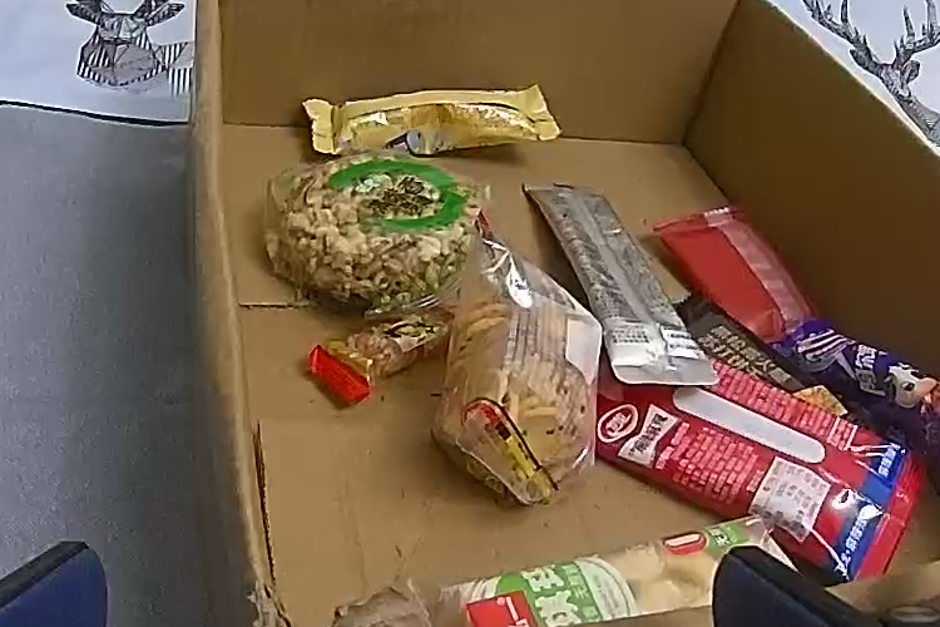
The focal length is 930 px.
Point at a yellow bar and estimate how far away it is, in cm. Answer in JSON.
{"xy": [428, 118], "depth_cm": 44.0}
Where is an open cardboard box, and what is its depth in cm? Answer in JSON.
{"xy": [840, 146], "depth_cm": 39.1}
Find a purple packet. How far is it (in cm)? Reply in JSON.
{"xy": [894, 385], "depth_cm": 32.3}
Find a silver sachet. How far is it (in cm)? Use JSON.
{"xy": [614, 272], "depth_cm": 37.5}
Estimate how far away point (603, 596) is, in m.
0.244
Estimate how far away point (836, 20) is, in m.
0.710
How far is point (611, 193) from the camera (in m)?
0.463
